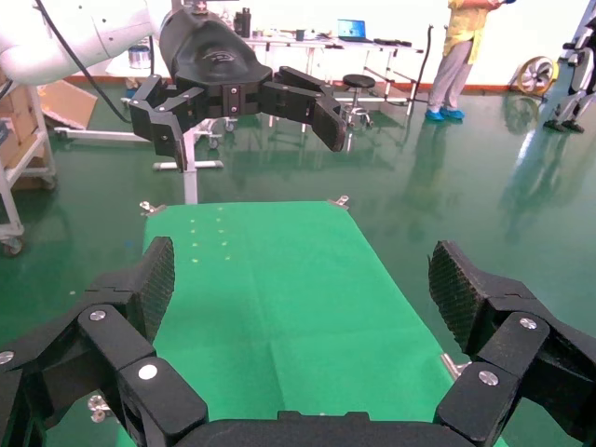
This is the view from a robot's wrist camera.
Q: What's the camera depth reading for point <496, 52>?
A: 17 feet
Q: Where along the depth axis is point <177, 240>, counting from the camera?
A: 4 feet
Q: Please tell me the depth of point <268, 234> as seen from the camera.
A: 4 feet
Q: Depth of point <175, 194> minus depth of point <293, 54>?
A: -6 feet
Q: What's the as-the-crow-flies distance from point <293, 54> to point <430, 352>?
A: 13 feet
